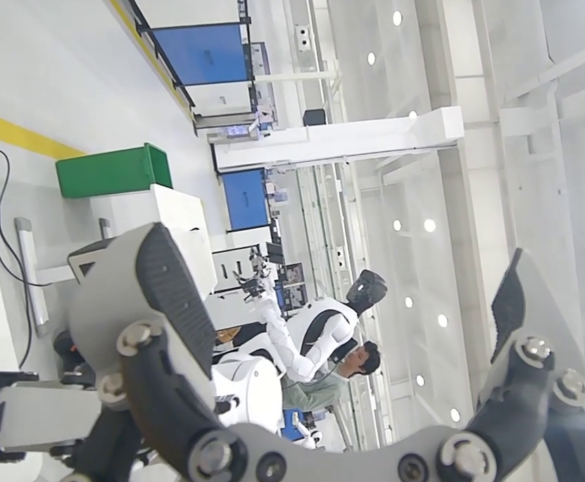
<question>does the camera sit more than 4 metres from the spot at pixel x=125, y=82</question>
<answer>No.</answer>
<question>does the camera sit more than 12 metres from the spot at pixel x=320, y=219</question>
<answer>No.</answer>
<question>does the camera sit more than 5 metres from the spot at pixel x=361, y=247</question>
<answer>Yes.</answer>
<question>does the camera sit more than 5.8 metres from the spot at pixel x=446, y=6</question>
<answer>No.</answer>
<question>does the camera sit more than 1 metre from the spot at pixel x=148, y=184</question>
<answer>Yes.</answer>
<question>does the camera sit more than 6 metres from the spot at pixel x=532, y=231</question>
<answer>No.</answer>
